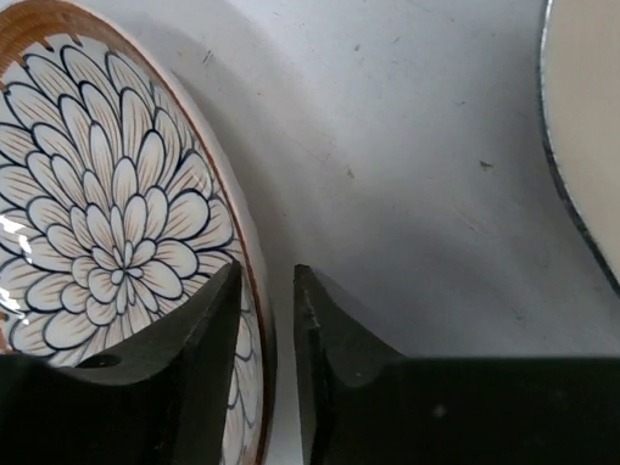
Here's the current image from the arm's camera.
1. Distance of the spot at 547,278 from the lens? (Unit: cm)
Maybe 11.2cm.
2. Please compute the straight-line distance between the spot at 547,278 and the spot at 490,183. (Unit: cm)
Roughly 2.5cm.
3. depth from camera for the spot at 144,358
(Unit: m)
Depth: 0.076m.
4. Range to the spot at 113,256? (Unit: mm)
201mm.
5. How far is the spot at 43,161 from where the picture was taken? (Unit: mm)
Roughly 208mm.
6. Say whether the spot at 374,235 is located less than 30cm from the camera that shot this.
yes
